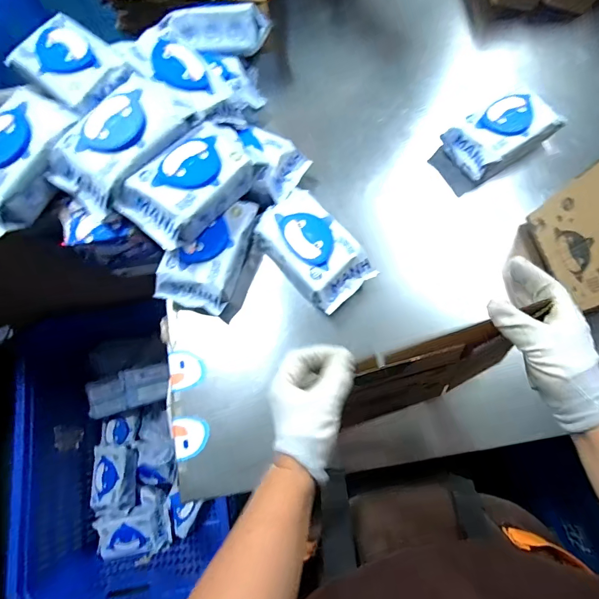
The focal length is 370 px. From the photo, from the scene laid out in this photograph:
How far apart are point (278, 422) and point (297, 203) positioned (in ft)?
1.20

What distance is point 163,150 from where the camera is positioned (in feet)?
1.78

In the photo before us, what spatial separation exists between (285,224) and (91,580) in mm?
1170

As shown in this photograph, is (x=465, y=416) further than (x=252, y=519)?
Yes

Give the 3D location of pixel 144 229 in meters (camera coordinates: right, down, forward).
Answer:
(-0.223, -0.100, 0.539)

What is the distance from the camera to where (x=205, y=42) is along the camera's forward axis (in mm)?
690

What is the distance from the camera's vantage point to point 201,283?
0.57 meters

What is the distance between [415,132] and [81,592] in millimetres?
1433

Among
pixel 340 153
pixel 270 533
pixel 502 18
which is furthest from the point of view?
pixel 502 18

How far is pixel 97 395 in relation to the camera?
113.5 centimetres

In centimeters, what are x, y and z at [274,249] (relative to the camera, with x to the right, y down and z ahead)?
(-4.0, -8.0, 59.8)

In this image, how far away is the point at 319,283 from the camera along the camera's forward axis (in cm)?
56.9

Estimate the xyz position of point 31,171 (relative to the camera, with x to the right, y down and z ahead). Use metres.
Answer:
(-0.373, -0.178, 0.528)

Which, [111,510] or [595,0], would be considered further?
[111,510]

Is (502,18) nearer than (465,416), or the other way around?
(465,416)

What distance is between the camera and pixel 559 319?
0.36 metres

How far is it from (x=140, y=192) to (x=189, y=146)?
99 millimetres

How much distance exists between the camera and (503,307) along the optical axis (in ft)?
1.17

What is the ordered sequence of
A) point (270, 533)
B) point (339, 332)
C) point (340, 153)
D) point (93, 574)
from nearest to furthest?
point (270, 533) < point (339, 332) < point (340, 153) < point (93, 574)

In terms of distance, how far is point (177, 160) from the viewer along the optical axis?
0.54 metres

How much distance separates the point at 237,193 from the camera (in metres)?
0.60

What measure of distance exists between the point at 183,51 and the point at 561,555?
2.650ft

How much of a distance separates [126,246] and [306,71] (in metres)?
0.56
